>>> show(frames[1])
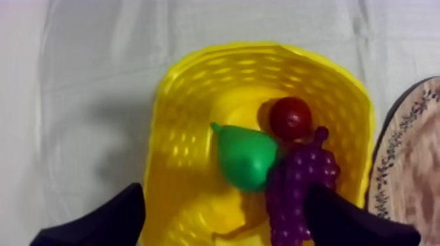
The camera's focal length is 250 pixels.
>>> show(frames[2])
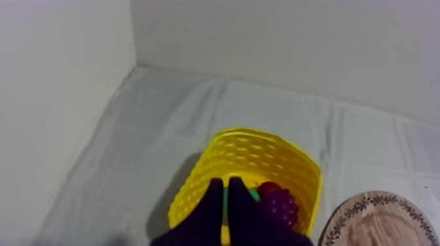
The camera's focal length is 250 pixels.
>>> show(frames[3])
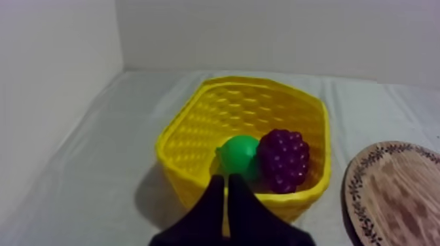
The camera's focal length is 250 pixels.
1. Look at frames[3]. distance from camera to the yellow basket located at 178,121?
about 32.0 cm
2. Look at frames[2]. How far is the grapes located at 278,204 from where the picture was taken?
about 38.1 cm
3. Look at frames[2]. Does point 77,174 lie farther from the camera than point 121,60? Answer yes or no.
no
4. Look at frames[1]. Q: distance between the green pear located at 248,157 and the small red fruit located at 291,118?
about 6.4 cm
